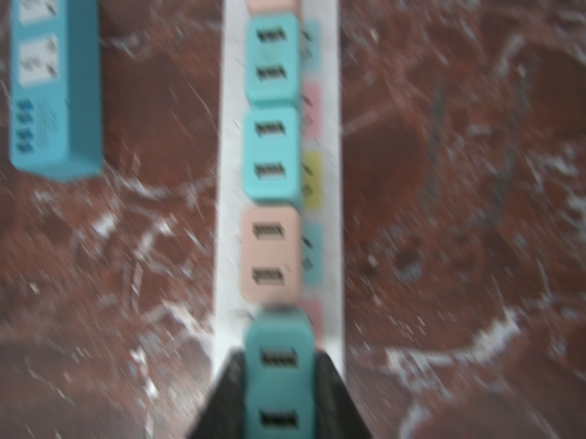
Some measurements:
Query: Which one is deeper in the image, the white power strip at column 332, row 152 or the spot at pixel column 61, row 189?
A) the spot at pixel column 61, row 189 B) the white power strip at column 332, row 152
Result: A)
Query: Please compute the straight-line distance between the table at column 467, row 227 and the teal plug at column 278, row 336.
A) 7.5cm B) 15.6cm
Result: B)
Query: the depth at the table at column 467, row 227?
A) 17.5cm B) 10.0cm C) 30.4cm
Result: A)
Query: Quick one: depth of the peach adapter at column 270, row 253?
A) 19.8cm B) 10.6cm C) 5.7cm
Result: B)
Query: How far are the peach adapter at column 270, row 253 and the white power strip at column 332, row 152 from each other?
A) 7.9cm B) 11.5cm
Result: A)
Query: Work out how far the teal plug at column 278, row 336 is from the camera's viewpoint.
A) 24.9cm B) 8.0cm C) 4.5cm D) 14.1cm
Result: B)
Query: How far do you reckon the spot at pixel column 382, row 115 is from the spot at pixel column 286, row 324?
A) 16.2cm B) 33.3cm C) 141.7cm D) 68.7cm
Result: A)
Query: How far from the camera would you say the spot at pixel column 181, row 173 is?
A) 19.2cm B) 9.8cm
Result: A)
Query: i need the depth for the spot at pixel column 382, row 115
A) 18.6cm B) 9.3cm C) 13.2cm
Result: A)
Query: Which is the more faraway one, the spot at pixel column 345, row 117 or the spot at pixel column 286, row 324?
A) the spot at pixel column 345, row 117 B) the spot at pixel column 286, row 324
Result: A)
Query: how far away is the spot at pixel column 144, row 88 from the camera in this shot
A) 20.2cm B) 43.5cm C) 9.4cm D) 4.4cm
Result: A)
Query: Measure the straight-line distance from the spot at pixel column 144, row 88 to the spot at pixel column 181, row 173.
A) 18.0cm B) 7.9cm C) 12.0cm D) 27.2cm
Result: B)
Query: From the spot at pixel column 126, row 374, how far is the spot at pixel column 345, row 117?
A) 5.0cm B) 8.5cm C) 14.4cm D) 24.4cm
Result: D)
